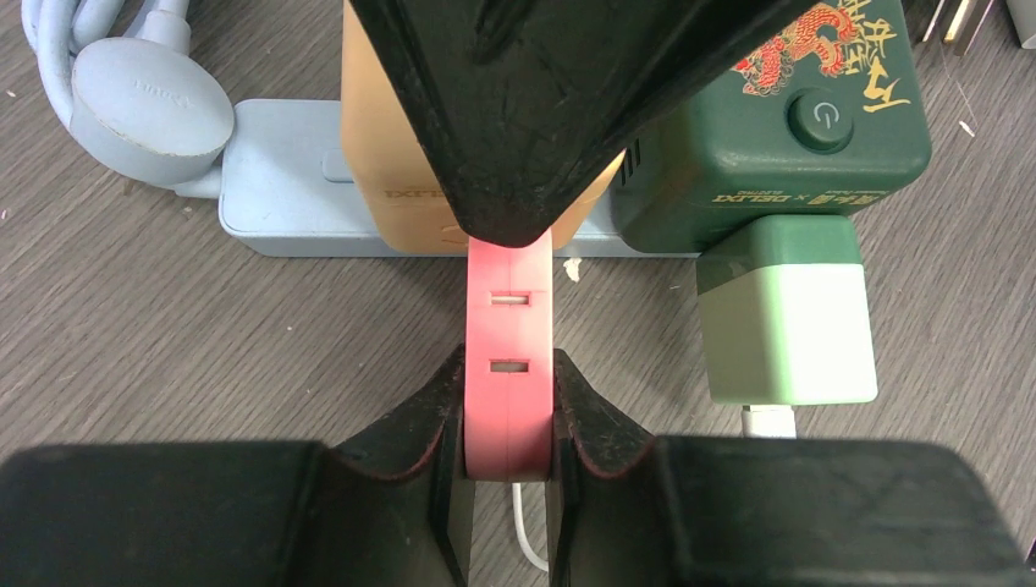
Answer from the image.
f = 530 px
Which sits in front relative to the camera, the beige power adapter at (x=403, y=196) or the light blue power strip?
the beige power adapter
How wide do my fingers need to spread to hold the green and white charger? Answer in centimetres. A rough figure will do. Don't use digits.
four centimetres
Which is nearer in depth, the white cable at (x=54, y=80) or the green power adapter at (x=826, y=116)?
the green power adapter
